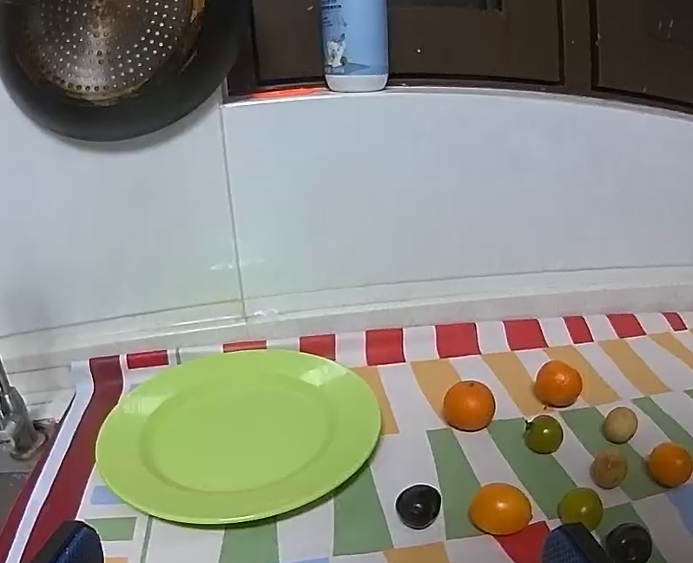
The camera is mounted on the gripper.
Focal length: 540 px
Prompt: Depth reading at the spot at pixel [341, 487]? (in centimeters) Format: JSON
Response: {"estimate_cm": 33.9}

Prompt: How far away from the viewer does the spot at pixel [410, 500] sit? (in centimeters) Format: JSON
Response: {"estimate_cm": 29.9}

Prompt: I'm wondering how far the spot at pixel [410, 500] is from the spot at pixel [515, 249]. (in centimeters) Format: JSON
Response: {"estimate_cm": 32.0}

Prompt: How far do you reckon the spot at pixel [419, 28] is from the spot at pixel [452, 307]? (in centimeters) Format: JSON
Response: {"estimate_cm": 29.3}

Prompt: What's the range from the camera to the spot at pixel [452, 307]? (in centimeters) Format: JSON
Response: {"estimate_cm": 52.8}

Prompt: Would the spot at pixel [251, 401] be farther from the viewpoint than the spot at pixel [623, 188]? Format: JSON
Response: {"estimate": false}

